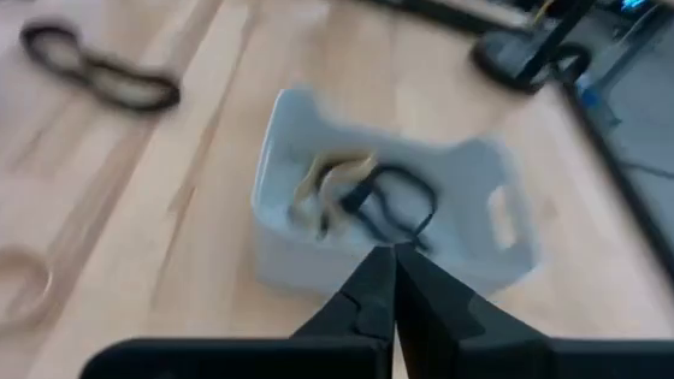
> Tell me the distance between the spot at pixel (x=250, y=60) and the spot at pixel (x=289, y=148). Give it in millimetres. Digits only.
156
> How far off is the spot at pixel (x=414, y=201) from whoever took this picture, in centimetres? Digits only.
36.1
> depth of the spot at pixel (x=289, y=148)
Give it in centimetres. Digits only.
33.1
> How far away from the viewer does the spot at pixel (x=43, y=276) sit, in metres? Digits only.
0.241
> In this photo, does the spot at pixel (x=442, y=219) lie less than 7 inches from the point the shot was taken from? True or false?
false
